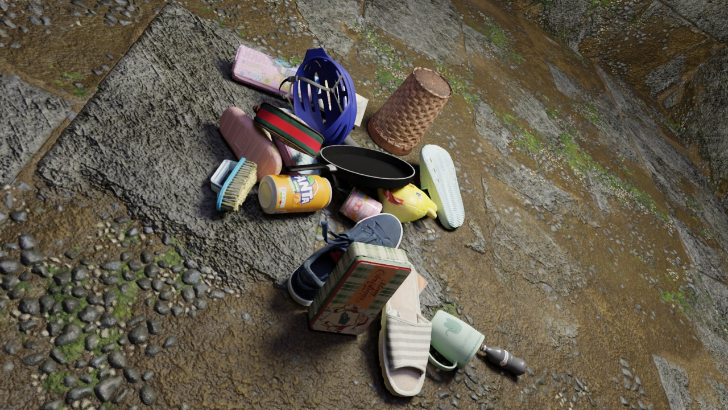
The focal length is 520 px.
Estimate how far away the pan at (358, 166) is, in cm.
117.9
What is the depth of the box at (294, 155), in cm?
123.2
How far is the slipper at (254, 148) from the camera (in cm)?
113.6
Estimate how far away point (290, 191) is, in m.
1.057
